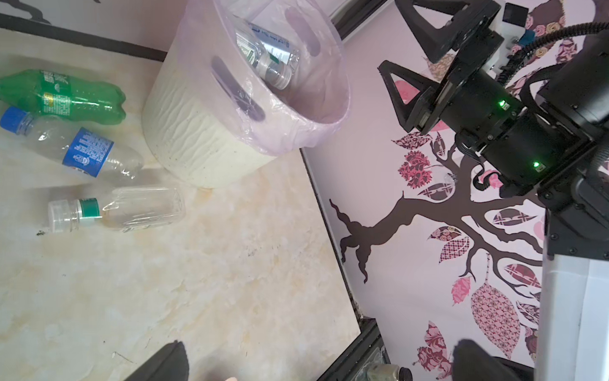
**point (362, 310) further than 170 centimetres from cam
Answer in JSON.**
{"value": false}

